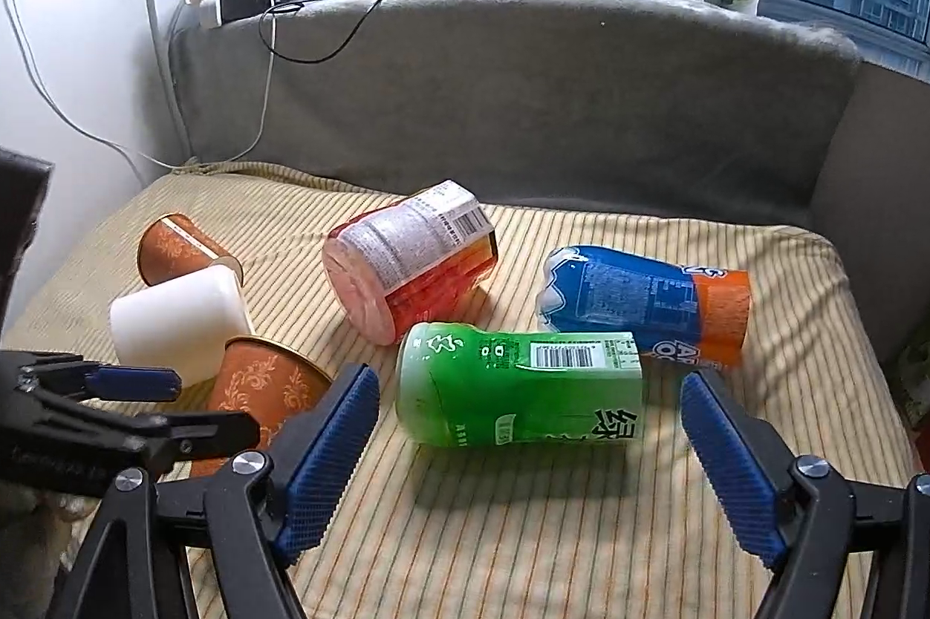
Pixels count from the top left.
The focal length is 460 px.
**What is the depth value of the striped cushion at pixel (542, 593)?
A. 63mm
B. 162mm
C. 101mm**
B. 162mm

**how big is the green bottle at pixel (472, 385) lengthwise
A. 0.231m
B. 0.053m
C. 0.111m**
C. 0.111m

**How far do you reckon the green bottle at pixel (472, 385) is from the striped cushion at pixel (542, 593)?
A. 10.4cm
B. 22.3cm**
A. 10.4cm

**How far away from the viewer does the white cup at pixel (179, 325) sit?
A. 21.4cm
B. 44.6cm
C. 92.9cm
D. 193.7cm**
A. 21.4cm

